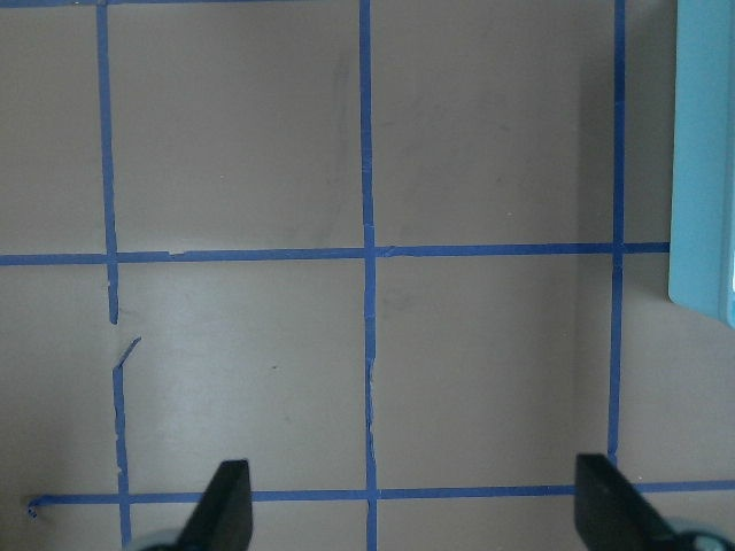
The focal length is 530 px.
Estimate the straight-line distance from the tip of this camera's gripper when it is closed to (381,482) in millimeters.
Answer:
399

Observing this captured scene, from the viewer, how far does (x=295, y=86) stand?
496mm

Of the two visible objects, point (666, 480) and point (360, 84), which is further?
point (666, 480)

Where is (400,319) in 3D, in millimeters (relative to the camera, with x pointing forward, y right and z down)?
(516, 25, 46)

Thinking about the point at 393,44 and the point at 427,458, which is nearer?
the point at 393,44

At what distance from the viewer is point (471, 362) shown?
0.520 metres

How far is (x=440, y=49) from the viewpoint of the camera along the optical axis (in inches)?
19.47

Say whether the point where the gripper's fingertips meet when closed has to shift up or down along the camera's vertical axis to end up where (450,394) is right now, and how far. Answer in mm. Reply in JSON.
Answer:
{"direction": "down", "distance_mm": 60}

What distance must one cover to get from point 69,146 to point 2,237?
10.9 cm

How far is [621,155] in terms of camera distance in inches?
19.85

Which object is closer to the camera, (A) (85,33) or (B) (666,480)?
(A) (85,33)

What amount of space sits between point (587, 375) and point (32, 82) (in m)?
0.599

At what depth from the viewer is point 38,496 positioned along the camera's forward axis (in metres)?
0.527

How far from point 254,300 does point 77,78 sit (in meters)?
0.264

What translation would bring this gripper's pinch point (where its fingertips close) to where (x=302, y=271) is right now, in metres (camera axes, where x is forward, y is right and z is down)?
(0.351, -0.080, -0.060)

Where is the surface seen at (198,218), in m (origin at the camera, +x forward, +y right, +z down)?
(0.506, -0.168, -0.051)

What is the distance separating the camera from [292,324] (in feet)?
1.690

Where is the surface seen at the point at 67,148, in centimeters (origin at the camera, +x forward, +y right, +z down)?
(49.9, -29.0, -11.6)

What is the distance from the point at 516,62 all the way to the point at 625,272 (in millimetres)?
226

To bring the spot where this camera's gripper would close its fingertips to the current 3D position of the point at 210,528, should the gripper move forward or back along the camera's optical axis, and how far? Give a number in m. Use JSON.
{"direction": "back", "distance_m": 0.048}

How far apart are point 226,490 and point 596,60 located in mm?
509

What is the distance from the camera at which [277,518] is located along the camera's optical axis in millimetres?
531

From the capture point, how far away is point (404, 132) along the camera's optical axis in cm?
50.1

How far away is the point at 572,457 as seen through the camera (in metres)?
0.529

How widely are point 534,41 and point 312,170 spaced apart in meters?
0.239
